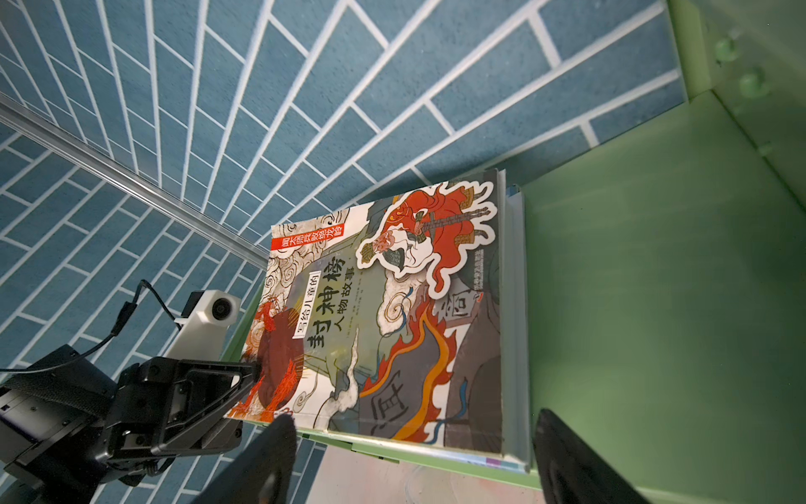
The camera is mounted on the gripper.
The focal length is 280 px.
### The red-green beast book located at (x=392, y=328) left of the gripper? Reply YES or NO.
YES

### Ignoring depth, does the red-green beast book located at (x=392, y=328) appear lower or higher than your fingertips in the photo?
higher

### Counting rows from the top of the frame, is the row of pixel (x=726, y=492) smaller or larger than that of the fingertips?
larger

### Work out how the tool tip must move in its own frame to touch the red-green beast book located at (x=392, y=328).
left by 0.5 inches; down by 1.5 inches; forward by 3.7 inches

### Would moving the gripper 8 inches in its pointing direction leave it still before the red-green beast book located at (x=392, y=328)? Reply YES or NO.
NO

